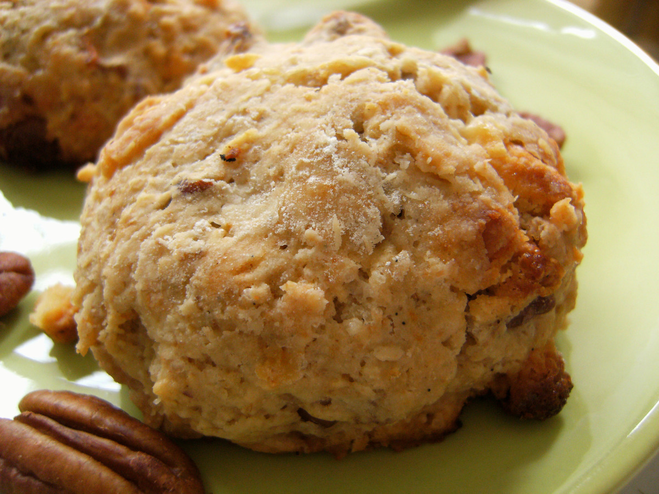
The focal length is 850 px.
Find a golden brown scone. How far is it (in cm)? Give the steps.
Pixel: (323, 246)
Opposite edges: (78, 289), (580, 198)
Size in pixels = √((580 − 78)² + (289 − 198)²) = 510 px
Physical size ≈ 7.0 cm
Distance = focal length × physical size / size in pixels = 850 × 7.0 / 510 = 11.7 cm
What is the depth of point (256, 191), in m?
0.119
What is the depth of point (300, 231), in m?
0.113
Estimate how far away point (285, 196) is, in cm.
11.5
